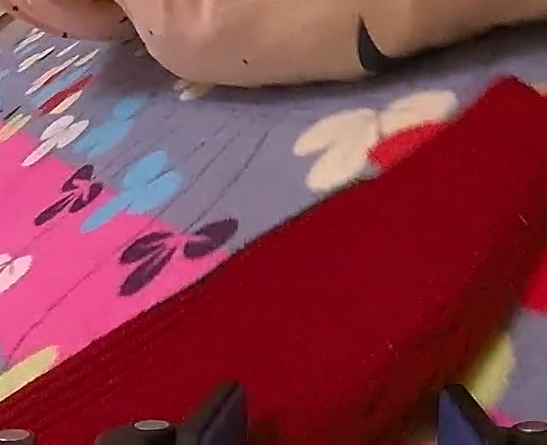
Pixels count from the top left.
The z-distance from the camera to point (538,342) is 6.3 inches.
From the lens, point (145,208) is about 13.4 inches away.
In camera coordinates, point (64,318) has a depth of 11.3 inches.
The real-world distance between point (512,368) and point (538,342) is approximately 0.4 inches.
